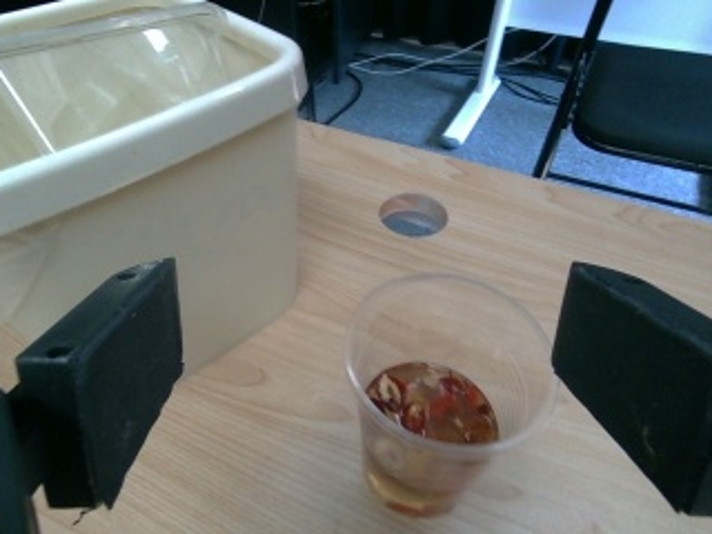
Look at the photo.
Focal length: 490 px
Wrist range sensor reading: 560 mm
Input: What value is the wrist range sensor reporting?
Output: The wrist range sensor is reporting 560 mm.
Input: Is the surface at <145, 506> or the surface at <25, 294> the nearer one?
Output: The surface at <25, 294>.
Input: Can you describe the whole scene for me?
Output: A clear cup holding brownish liquid with reddish pieces in it sits on a wooden table between two black gripper jaws. A cream-coloured open bin stands to the left, and there is a round hole in the tabletop. Behind the table are a black chair, some cables and a blue-grey floor.
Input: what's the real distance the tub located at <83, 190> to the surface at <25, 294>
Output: About 0.049 meters.
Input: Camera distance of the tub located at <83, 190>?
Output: About 0.151 meters.
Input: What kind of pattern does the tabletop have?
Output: The tabletop has a light brown wood grain pattern.
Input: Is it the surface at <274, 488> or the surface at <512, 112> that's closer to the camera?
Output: The surface at <274, 488>.
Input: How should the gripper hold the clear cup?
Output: Grip it gently and keep it upright, because it looks thin and has liquid inside that could spill.
